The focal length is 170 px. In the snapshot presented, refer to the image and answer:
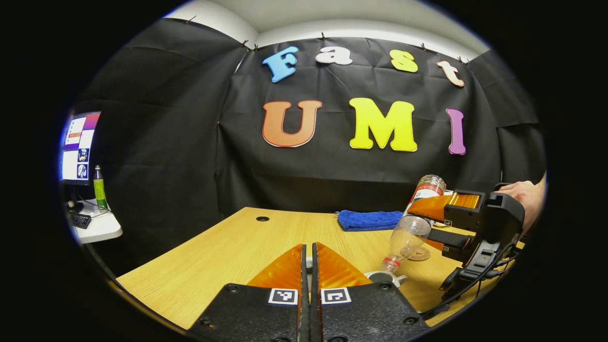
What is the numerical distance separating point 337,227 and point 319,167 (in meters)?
0.314

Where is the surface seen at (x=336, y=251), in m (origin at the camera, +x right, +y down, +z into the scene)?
(0.082, 0.233, 0.366)

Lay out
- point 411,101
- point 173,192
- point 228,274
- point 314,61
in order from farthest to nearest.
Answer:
point 314,61
point 411,101
point 173,192
point 228,274

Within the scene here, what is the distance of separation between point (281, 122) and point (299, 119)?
3.65 inches

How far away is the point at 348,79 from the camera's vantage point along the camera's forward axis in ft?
2.424

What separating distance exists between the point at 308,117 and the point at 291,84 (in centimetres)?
29.1

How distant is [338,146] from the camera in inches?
28.71

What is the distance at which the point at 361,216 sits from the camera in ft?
1.940

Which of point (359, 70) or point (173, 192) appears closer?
point (173, 192)

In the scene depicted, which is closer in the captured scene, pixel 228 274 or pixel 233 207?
pixel 228 274

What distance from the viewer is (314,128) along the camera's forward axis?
2.493 ft

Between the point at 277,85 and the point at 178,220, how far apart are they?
95.6 centimetres

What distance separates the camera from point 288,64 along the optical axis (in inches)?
32.87

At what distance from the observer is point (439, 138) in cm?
61.5

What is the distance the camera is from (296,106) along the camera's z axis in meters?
0.801

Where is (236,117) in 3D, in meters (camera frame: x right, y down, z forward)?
(-0.375, -0.336, 0.807)

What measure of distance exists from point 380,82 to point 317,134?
50.7 cm

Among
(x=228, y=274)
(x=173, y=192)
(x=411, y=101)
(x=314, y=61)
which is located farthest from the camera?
(x=314, y=61)

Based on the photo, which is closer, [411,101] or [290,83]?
[411,101]

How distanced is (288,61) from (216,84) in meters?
0.483

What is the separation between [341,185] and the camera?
0.709m

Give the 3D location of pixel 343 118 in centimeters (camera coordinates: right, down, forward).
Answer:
(18.8, -29.1, 73.6)

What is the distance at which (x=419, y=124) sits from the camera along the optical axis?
644 millimetres
